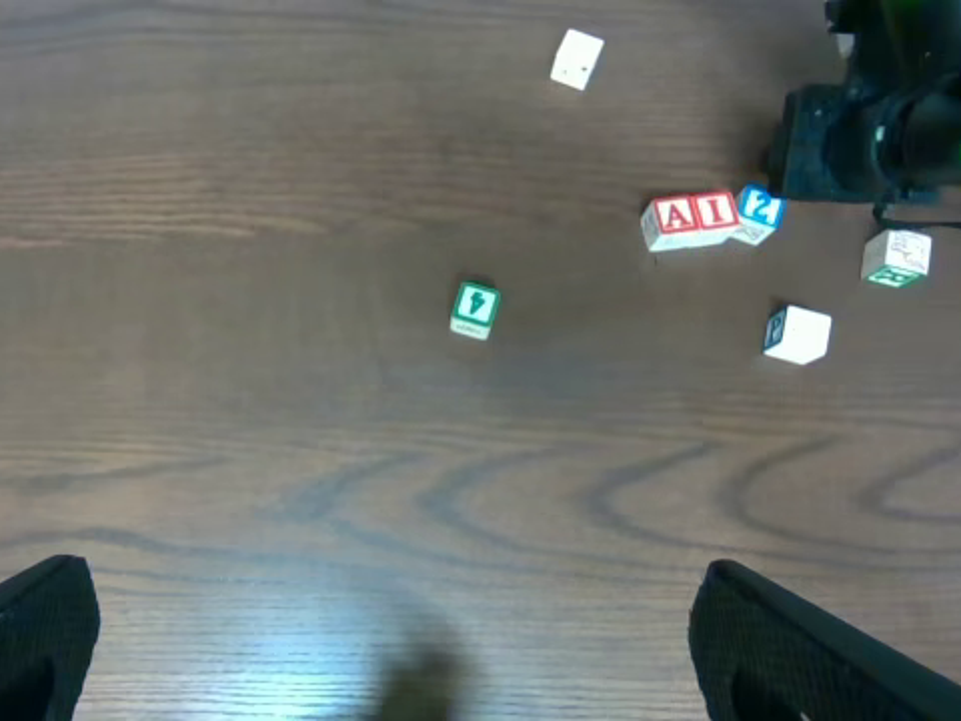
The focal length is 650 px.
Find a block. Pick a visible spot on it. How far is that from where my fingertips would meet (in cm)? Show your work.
Where the fingertips would meet: at (379, 591), depth ≈ 9.5 cm
Block: at (797, 331), depth ≈ 45.4 cm
Forward = object depth - fingertip depth = 45.4 - 9.5 = 35.9 cm
Right of the fingertips ≈ 29.0 cm
Down from the fingertips ≈ -5.4 cm
Straight-line distance = sqrt(forward^2 + right^2 + down^2) = sqrt(35.9^2 + 29.0^2 + (-5.4)^2) = 46.5 cm
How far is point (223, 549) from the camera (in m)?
0.466
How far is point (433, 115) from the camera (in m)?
0.550
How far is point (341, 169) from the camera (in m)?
0.541
